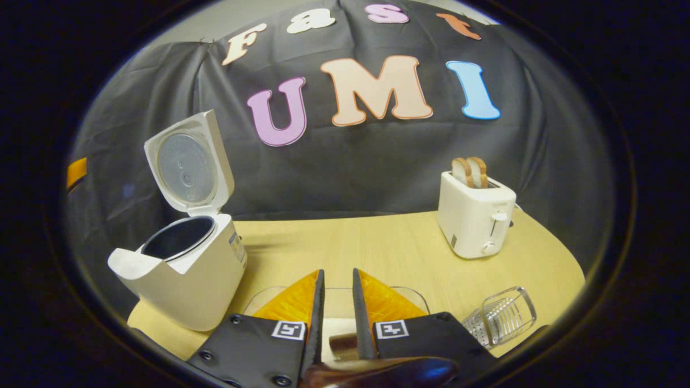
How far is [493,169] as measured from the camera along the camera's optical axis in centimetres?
51.9

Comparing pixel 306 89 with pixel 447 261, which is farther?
pixel 306 89

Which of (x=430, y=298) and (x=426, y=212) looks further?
(x=426, y=212)

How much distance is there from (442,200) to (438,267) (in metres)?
0.219

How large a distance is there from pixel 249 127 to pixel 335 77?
0.415 metres

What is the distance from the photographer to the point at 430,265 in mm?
341

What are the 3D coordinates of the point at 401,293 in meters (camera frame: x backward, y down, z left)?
(-0.280, 0.208, -0.107)

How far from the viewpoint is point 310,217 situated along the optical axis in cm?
74.0

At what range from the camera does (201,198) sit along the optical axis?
13.34 inches

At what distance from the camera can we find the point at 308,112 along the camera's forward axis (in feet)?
1.989

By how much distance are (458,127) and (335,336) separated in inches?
29.29

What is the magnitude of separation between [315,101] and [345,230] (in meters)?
0.529

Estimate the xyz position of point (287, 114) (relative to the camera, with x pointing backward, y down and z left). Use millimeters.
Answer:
(-618, -347, 218)

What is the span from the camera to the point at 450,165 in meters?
0.578

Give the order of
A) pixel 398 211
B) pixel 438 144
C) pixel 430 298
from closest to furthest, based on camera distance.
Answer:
pixel 430 298 → pixel 438 144 → pixel 398 211

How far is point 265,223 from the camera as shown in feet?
2.203

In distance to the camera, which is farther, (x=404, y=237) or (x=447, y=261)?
(x=404, y=237)

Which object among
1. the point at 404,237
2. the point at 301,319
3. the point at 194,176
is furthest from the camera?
the point at 404,237

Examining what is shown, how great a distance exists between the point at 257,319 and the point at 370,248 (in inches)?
16.14

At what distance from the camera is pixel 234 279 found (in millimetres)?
285

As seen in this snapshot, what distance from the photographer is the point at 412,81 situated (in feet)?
1.689

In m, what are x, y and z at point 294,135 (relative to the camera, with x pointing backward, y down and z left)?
(-0.643, -0.251, 0.188)

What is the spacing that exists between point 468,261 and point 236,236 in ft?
1.744
